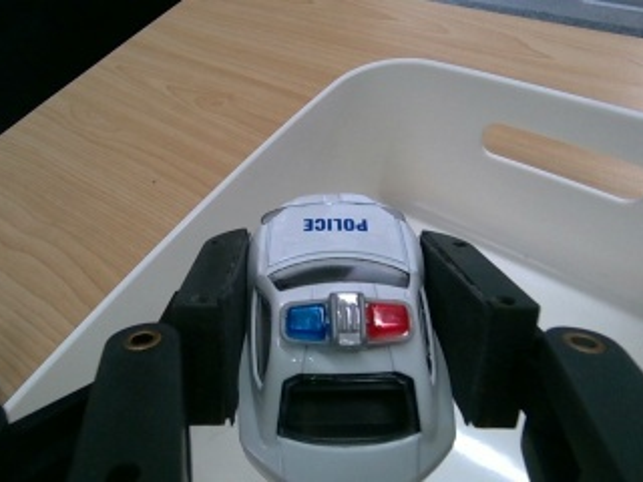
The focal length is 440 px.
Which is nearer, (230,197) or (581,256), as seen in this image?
(230,197)

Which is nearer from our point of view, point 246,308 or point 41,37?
point 246,308

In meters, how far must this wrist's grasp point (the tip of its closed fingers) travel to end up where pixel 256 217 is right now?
0.091

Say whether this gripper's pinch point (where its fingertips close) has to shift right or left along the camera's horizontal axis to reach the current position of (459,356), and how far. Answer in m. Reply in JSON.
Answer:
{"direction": "right", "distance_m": 0.023}

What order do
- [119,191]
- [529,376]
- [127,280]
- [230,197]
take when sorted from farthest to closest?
[119,191], [230,197], [127,280], [529,376]

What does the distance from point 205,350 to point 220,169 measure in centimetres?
25.6

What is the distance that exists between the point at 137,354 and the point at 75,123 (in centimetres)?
37.5

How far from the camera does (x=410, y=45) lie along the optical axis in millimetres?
371

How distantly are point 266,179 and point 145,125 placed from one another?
0.697 feet

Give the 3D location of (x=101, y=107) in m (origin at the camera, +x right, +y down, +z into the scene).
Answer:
(-0.196, -0.119, 0.376)

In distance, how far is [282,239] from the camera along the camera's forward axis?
93 millimetres

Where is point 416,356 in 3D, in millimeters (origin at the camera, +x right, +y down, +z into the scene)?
(17, 21, 81)

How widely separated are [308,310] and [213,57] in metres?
0.380

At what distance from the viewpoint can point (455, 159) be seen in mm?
232

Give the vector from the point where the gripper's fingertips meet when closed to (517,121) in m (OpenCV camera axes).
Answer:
(0.084, -0.059, 0.085)

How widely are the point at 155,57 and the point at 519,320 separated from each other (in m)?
0.434

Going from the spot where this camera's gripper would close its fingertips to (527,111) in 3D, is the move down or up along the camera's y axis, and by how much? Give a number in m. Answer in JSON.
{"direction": "up", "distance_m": 0.062}

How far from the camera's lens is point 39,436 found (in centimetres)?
6.0

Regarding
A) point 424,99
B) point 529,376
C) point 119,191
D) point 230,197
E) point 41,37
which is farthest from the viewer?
point 41,37

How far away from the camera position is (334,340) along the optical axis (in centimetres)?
7.8

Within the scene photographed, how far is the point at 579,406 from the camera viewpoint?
0.058m

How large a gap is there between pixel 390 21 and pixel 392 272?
37.2 cm

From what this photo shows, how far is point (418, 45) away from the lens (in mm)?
370

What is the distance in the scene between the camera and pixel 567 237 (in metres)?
0.223

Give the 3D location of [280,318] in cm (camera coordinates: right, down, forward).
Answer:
(-0.8, 1.4, 8.1)

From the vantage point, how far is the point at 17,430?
2.29 inches

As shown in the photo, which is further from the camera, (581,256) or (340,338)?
(581,256)
